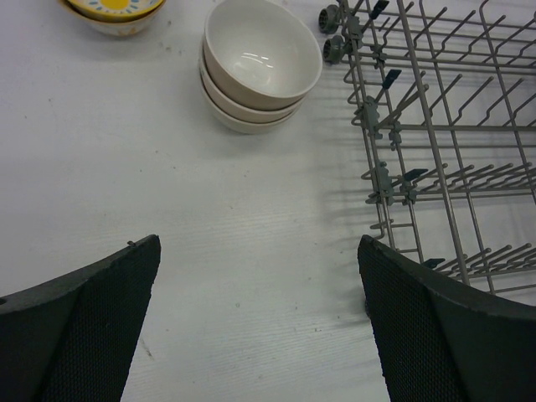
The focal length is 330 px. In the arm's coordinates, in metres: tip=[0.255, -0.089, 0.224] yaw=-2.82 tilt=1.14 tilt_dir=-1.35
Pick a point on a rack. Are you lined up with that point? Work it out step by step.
Rack: at (436, 151)
Going straight down, the gripper lands at: (218, 282)
Offset right in the image ≈ 0.151 m
Offset up in the image ≈ 0.094 m
Image right, in the arm's axes = (cos(yaw), sin(yaw)) = (cos(-2.82), sin(-2.82)) = (-0.949, -0.316)
Image up, in the arm's axes = (-sin(yaw), cos(yaw)) = (0.316, -0.949)
Move = offset right × image right + offset up × image up = 0.151 × (-0.949, -0.316) + 0.094 × (0.316, -0.949) = (-0.114, -0.137) m
New position = tip + move = (0.255, -0.089) + (-0.114, -0.137) = (0.141, -0.226) m
Distance to move = √((-0.114)² + (-0.137)²) = 0.178 m
Lined up (within 0.02 m)? 0.178 ≥ 0.02, so no
